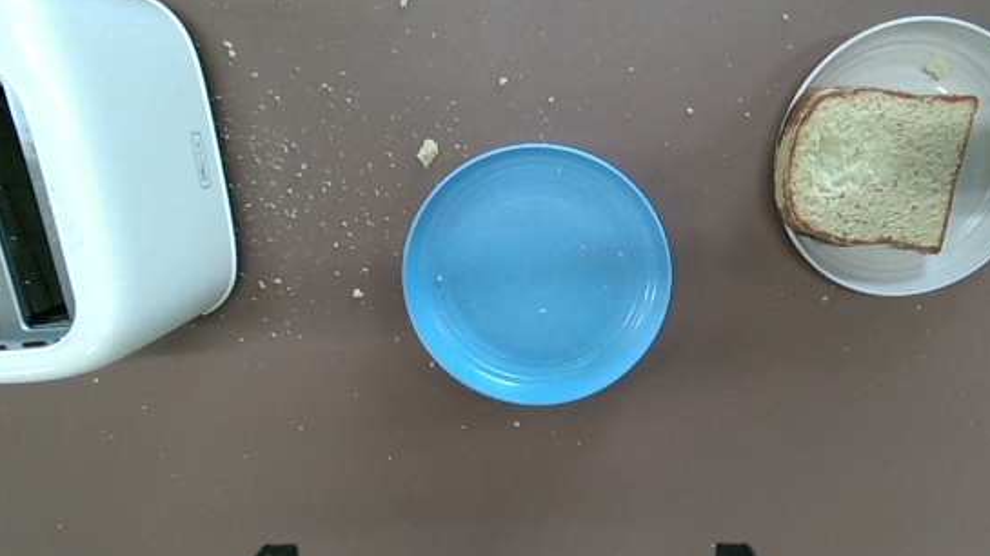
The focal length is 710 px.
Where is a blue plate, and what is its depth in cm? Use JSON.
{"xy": [538, 275], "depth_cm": 53.7}
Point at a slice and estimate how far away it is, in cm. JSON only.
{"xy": [869, 158], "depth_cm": 48.6}
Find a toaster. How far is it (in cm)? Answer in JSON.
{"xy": [102, 244], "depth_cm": 37.3}
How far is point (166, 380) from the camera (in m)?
0.559
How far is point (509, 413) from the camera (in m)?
0.571
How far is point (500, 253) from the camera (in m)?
0.531
